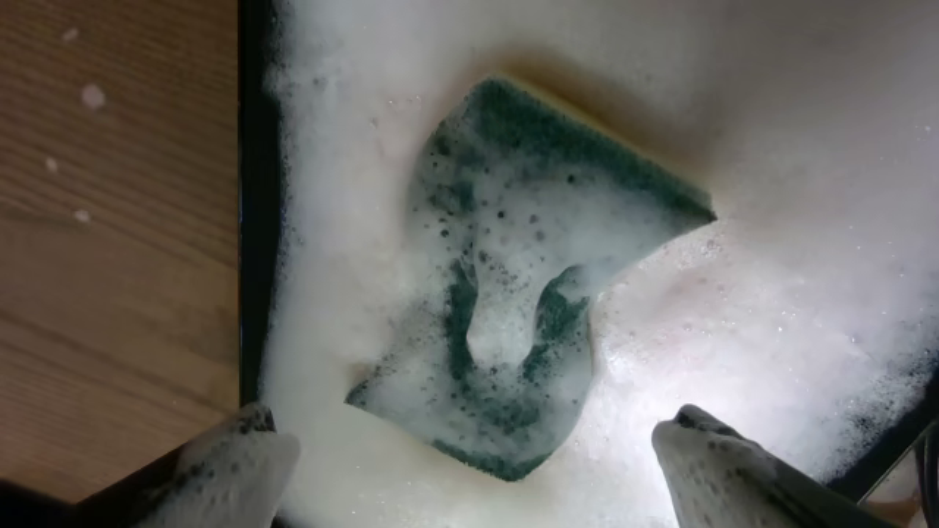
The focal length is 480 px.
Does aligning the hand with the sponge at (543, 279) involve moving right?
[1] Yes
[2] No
[1] Yes
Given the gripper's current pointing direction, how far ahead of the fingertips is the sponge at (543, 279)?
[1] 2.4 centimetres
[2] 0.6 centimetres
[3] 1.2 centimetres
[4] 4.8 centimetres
[4] 4.8 centimetres
